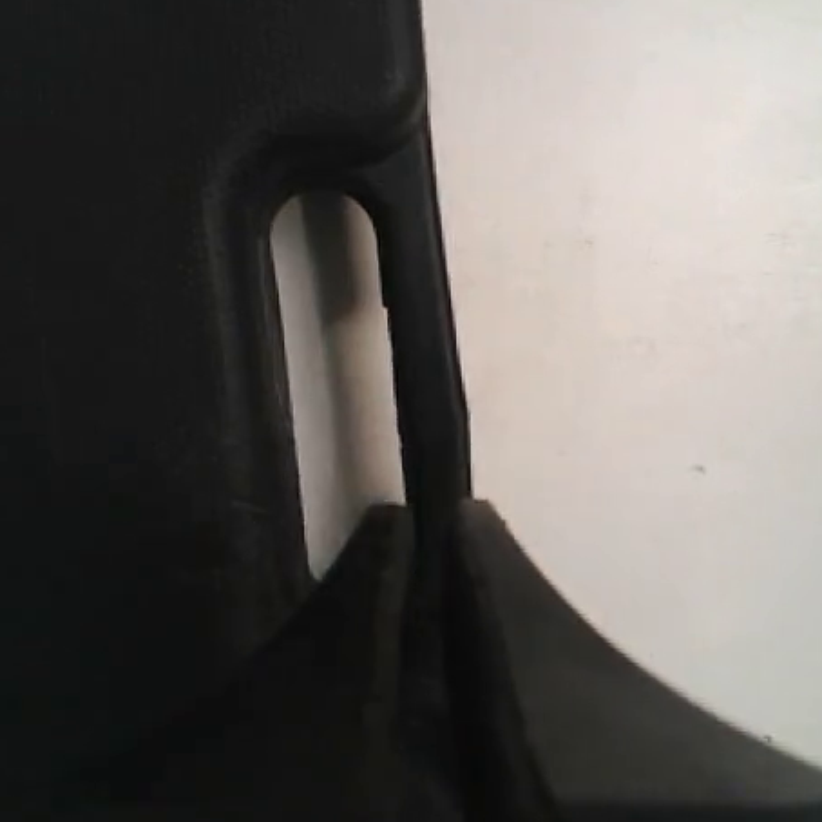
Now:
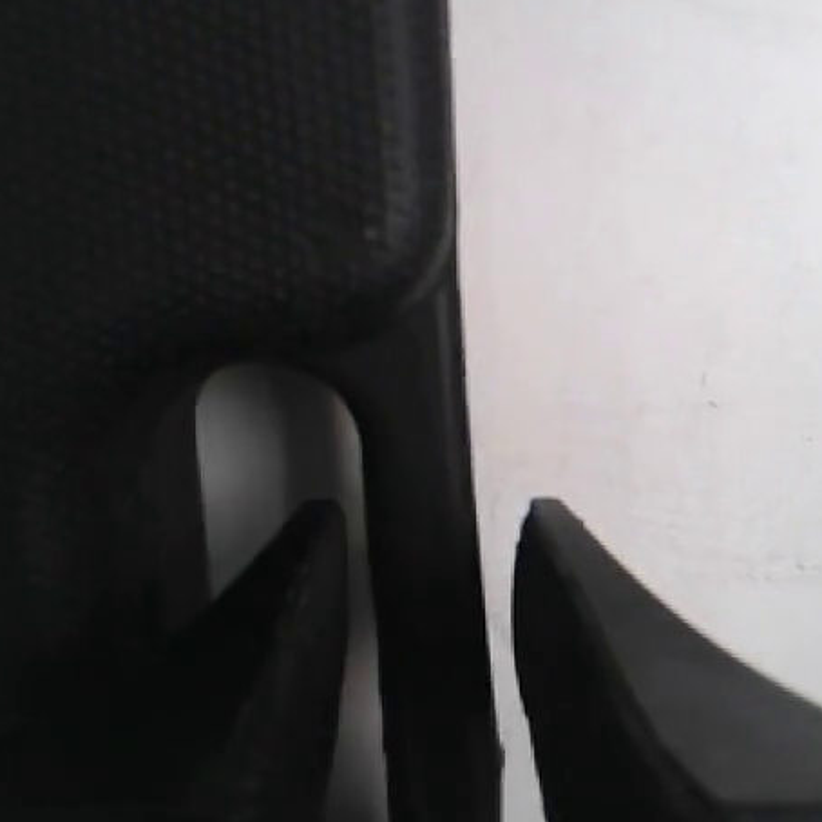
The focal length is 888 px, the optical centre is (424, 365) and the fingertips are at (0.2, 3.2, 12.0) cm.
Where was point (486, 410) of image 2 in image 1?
[452, 235]
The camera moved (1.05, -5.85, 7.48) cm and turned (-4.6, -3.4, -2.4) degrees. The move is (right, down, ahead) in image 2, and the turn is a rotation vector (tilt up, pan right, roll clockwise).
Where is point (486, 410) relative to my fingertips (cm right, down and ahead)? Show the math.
In image 1: (452, 235)
Lens distortion: small
Corrected for the turn = (452, 235) rotated by (4.6, 3.4, 2.4) degrees = (513, 163)
Shift in y = 163 - 410 = -247 px
Pixels from centre = 163 - 365 = -202 px
Depth = (focal length * move down - pixels from centre * move ahead) / shift = (888 * (-5.85) - (-202) * 7.48) / (-247) = (-5194.8 - (-1510.96)) / (-247) = -3683.84 / (-247) = 14.9 cm
Right of the camera = (x - centre x) * depth / focal length = (486 - 424) * 14.9 / 888 = 1.0 cm
Down from the camera = (y - centre y) * depth / focal length = (410 - 365) * 14.9 / 888 = 0.8 cm
Offset = (right, down, depth) - fingertips = (1.0, 0.8, 14.9) - (0.2, 3.2, 12.0) = (0.8, -2.4, 2.9) cm
Between the fingers? no
